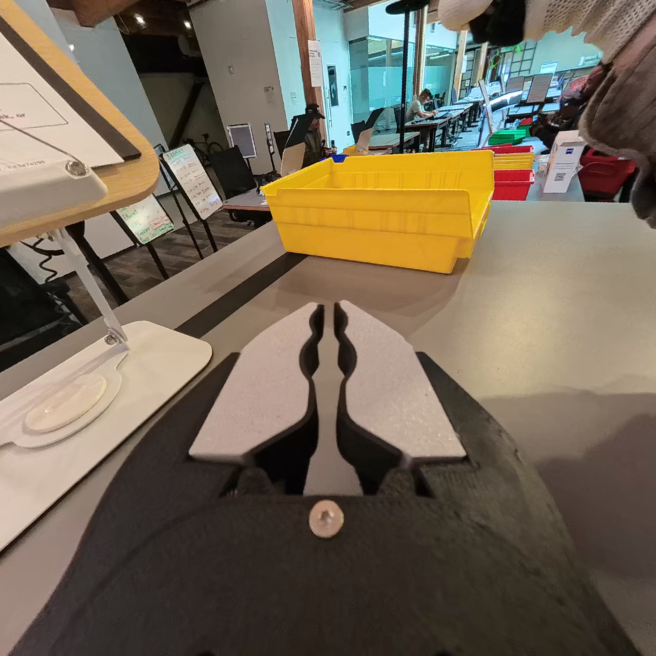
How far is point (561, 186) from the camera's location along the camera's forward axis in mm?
1445

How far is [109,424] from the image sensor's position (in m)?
0.23

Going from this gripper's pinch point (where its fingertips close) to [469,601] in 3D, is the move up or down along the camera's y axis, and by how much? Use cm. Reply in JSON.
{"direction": "down", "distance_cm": 5.0}

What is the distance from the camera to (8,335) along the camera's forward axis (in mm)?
1419

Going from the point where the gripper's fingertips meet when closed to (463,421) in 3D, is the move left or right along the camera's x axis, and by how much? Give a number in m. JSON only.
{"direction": "right", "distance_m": 0.034}

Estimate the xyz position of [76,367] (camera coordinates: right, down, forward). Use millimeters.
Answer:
(-273, 43, 299)

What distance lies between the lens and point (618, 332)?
0.24m

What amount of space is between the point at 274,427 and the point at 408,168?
517mm

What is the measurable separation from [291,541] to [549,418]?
0.22 metres

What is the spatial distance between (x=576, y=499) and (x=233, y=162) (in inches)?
136.87

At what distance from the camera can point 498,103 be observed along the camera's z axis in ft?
8.80

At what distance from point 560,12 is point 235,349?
1.112 ft

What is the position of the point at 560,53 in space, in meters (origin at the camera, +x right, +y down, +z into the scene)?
(4.033, -4.775, 4.781)

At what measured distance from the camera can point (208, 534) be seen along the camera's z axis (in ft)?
0.15

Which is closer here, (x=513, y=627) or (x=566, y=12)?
(x=513, y=627)

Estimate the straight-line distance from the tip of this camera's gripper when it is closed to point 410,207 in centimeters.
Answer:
23.0

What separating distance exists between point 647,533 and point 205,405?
0.22 m

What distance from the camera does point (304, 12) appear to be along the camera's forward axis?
3235 millimetres

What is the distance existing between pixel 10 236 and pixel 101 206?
55 millimetres

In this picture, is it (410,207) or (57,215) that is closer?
(57,215)

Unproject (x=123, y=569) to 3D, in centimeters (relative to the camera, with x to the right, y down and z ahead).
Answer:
(-3.2, 3.8, 4.3)

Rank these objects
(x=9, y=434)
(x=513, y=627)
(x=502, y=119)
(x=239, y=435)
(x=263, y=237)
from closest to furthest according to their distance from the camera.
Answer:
1. (x=513, y=627)
2. (x=239, y=435)
3. (x=9, y=434)
4. (x=263, y=237)
5. (x=502, y=119)

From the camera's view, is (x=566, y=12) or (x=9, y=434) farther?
(x=9, y=434)

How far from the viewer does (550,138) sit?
2229 mm

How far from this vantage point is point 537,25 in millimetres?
171

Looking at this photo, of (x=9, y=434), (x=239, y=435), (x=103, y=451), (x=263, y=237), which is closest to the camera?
(x=239, y=435)

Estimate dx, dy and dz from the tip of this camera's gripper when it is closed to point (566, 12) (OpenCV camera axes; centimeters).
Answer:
(13.8, -17.2, 1.7)
